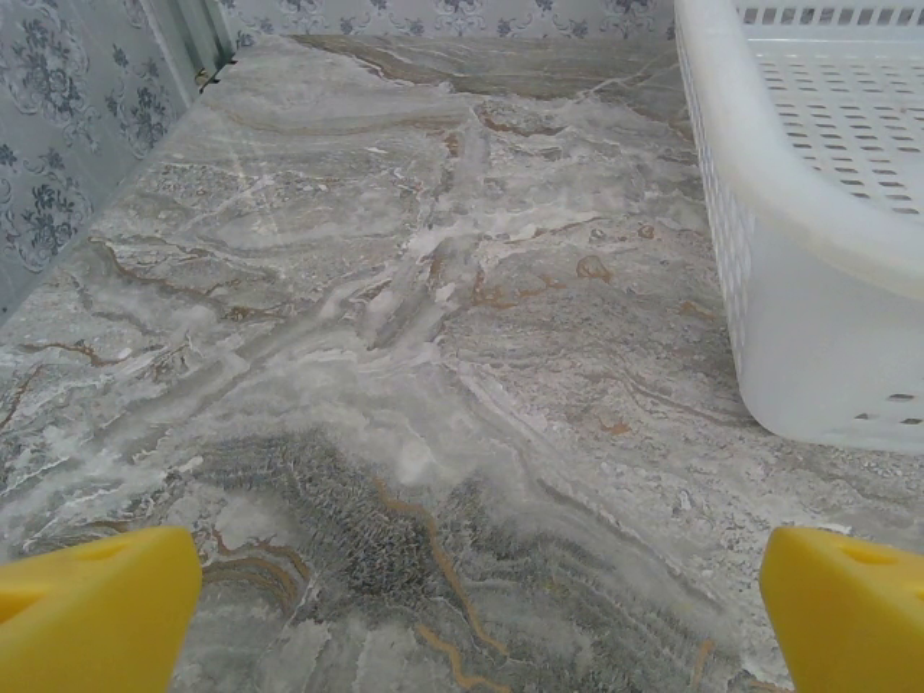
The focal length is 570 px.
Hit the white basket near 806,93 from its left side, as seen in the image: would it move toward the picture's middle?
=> no
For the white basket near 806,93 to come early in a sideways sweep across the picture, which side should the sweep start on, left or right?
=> right
